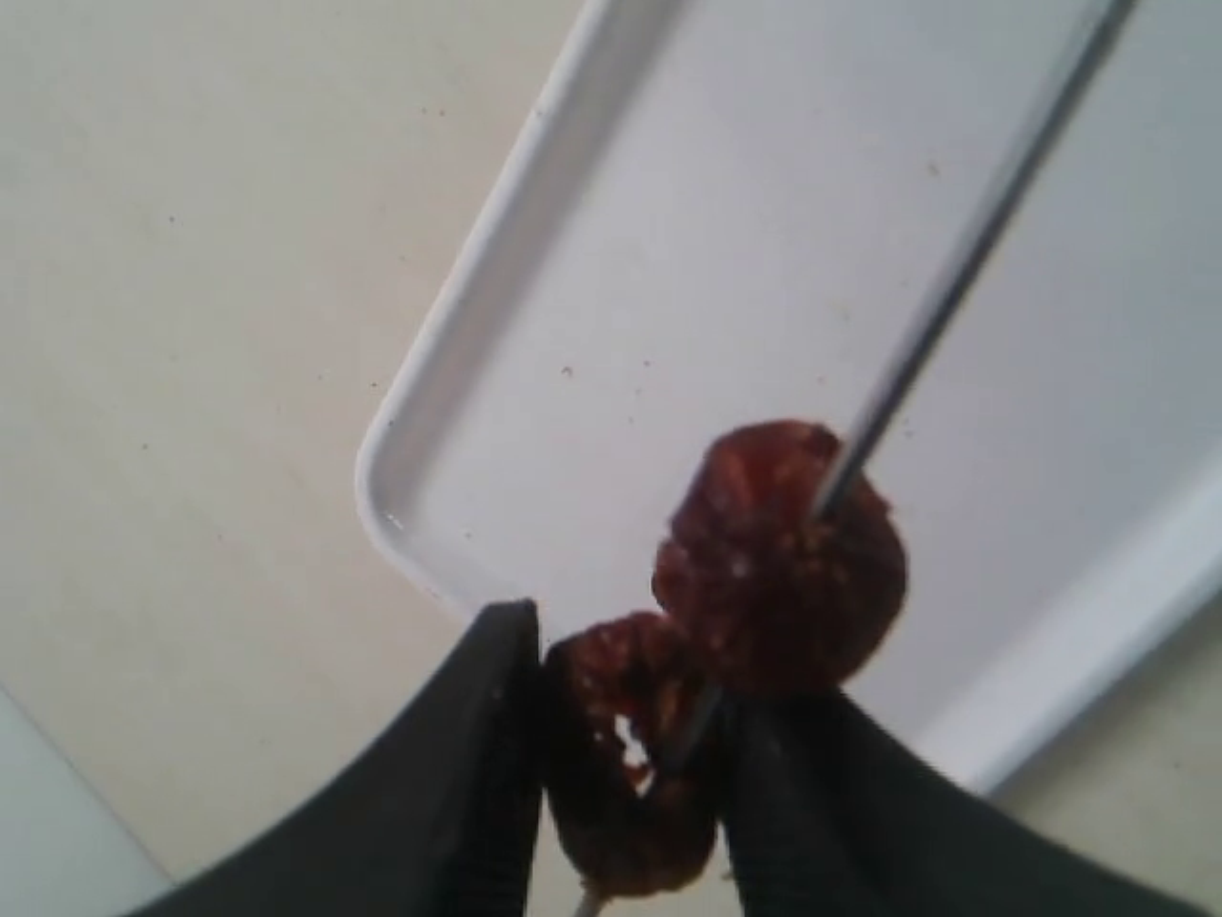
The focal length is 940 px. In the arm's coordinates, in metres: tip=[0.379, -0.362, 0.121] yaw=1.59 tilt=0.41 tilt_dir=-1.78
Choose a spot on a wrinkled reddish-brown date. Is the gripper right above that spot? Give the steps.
Wrinkled reddish-brown date: at (783, 600)
Spot straight below the gripper: (621, 666)
Error right in the image ≈ 0.024 m
Error up in the image ≈ 0.024 m
Image right, in the arm's axes = (cos(yaw), sin(yaw)) = (cos(1.59), sin(1.59)) = (-0.019, 1.000)
Image up, in the arm's axes = (-sin(yaw), cos(yaw)) = (-1.000, -0.019)
Move = error right · image right + error up · image up = 0.024 · (-0.019, 1.000) + 0.024 · (-1.000, -0.019) = (-0.024, 0.024) m
Goal = tip + move = (0.379, -0.362) + (-0.024, 0.024) = (0.355, -0.338) m
Length of the move = √((-0.024)² + 0.024²) = 0.034 m
Lined up (within 0.02 m)? 0.034 ≥ 0.02, so no
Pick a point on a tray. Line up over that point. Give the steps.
Tray: at (739, 182)
Spot straight below the gripper: (621, 666)
Error right in the image ≈ -0.024 m (as if seen from straight overhead; perspective puts the point's pixel right of the landing spot)
Error up in the image ≈ 0.056 m
Image right, in the arm's axes = (cos(yaw), sin(yaw)) = (cos(1.59), sin(1.59)) = (-0.019, 1.000)
Image up, in the arm's axes = (-sin(yaw), cos(yaw)) = (-1.000, -0.019)
Move = error right · image right + error up · image up = -0.024 · (-0.019, 1.000) + 0.056 · (-1.000, -0.019) = (-0.056, -0.025) m
Goal = tip + move = (0.379, -0.362) + (-0.056, -0.025) = (0.323, -0.387) m
Length of the move = √((-0.056)² + (-0.025)²) = 0.061 m
Lined up before the move (within 0.02 m)? 0.061 ≥ 0.02, so no
